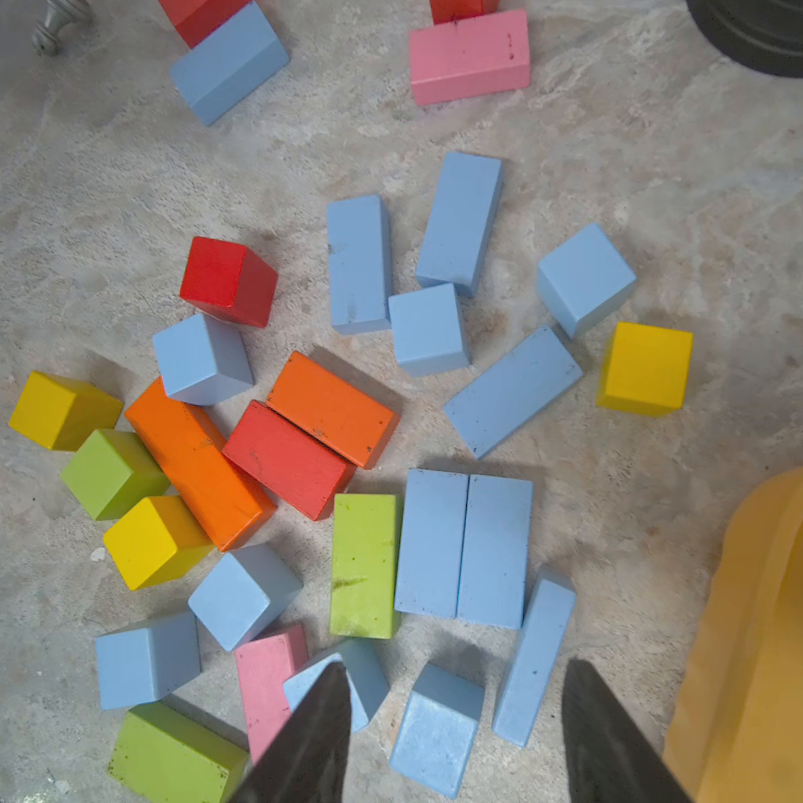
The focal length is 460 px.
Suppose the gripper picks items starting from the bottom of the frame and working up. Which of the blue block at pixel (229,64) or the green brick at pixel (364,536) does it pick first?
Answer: the green brick
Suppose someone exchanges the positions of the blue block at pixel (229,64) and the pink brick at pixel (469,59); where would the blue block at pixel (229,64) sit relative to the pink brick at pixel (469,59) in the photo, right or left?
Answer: right
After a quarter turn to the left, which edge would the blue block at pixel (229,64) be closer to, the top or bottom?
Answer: bottom
